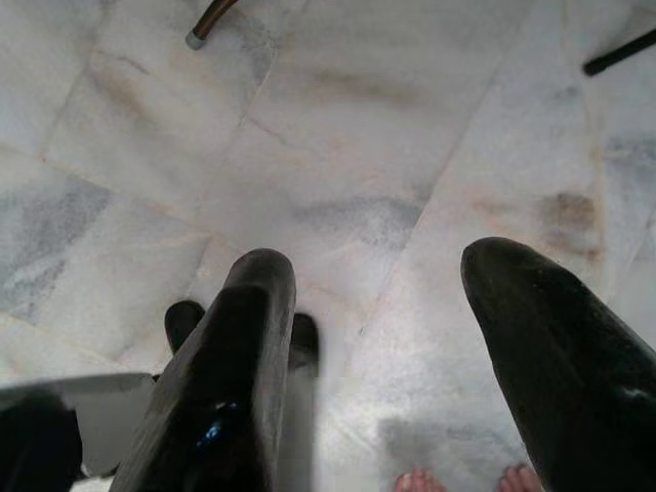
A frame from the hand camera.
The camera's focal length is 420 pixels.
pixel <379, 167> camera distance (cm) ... 66
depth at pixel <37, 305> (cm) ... 66
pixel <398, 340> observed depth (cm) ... 65
